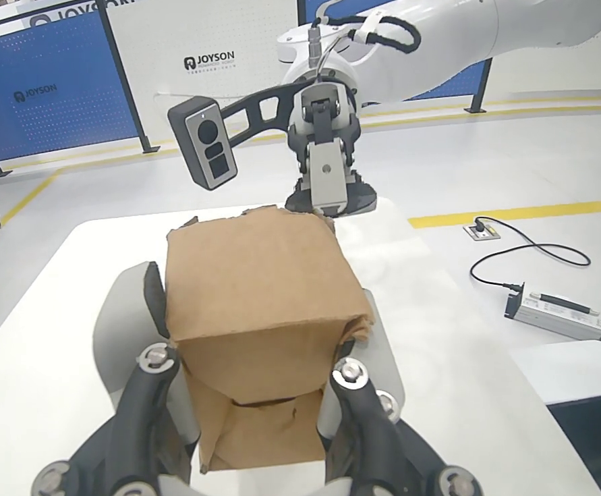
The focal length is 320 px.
**Question:** For this image, determine the depth of the spot at (583, 411).
**Answer:** Maybe 53 centimeters.

**Question:** Work out how far the spot at (466, 394) is from the camera's viewpoint.
**Answer:** It's 30 centimeters away.

**Question:** Depth reading at the spot at (321, 274)?
**Answer:** I'd say 12 centimeters.

**Question:** Camera-to-spot at (131, 82) range?
**Answer:** Somewhere near 259 centimeters.

**Question:** Work out how far the spot at (131, 444) is from the camera's viewpoint.
**Answer:** The depth is 6 centimeters.

**Question:** How far off is the spot at (501, 136) from whoever took this picture?
**Answer:** 257 centimeters from the camera.

**Question:** What depth does the camera see the spot at (143, 157) at?
**Answer:** About 276 centimeters from the camera.

**Question:** Kindly provide the distance between the spot at (131, 444) and the spot at (583, 411).
**Answer:** 72 centimeters

